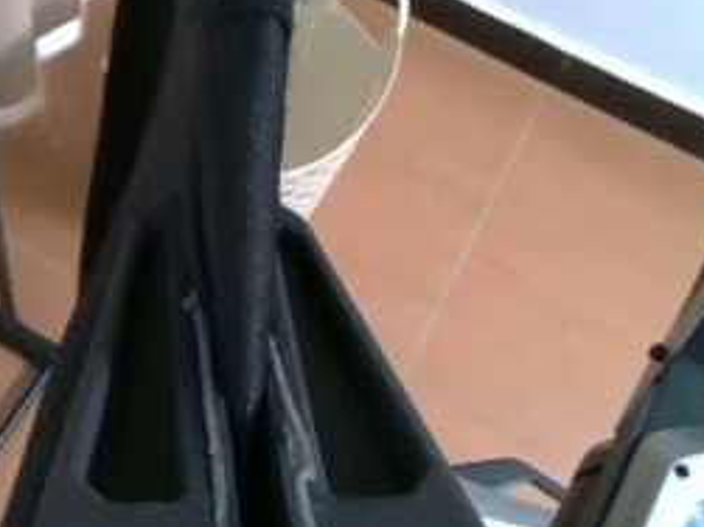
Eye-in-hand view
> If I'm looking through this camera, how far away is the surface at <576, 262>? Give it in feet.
Depth: 5.3 ft.
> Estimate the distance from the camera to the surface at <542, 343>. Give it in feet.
About 5.0 ft from the camera.
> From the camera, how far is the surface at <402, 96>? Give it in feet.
Close to 5.6 ft.
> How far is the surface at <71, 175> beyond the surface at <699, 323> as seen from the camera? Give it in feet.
3.0 ft, approximately.
